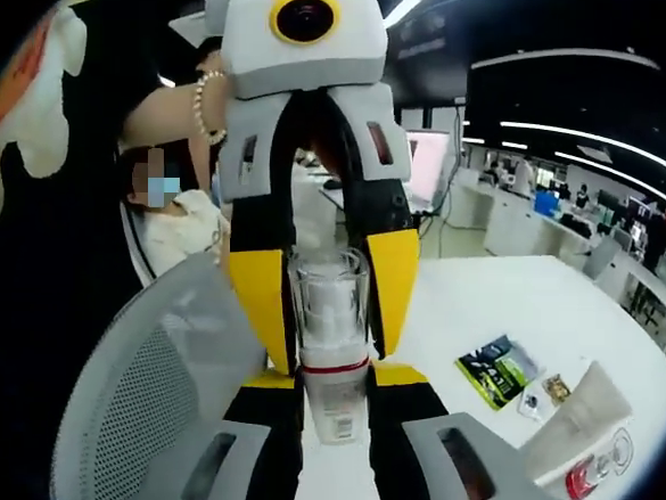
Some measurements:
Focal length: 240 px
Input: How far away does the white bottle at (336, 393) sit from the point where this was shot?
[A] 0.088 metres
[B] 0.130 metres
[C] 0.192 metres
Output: [A]
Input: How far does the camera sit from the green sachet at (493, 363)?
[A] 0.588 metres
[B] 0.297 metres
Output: [B]
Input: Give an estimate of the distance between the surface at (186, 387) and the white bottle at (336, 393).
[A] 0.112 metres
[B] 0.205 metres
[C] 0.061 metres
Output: [B]
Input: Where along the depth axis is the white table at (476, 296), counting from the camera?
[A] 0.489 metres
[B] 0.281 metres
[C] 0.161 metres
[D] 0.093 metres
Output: [A]
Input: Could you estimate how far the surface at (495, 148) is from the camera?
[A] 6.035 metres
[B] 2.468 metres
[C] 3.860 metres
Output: [C]
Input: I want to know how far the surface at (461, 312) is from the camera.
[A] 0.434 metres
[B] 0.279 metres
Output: [A]
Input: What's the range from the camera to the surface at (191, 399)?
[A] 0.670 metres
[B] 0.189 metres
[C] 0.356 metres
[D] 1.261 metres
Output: [B]
